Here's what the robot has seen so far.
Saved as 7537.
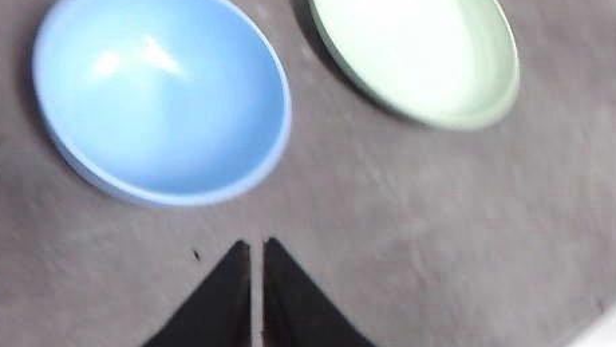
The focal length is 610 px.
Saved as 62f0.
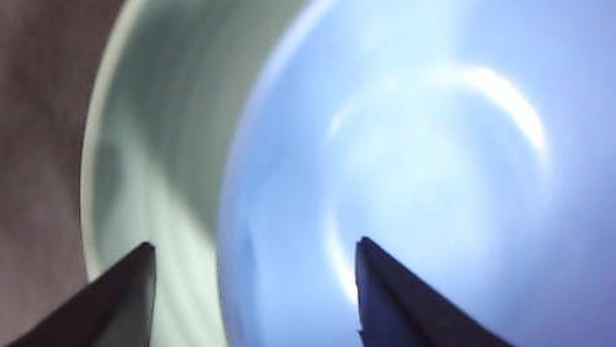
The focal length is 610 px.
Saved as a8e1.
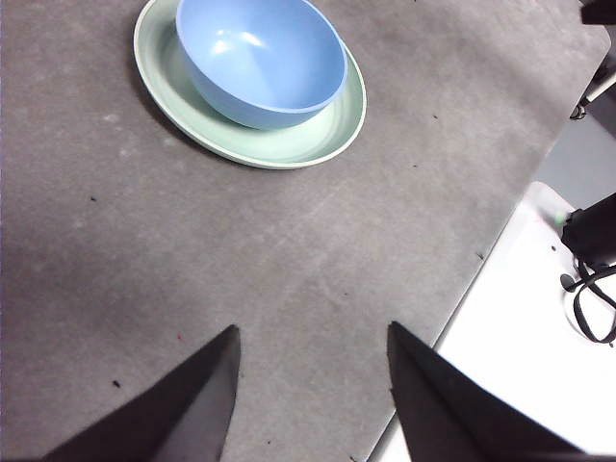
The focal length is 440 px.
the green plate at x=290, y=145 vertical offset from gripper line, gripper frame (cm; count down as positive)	-0.9
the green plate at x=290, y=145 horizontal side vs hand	left
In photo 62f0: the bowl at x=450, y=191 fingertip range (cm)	7.5
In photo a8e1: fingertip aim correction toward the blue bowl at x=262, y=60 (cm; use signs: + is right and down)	[-4.9, -7.8]
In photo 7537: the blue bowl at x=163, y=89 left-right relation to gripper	left
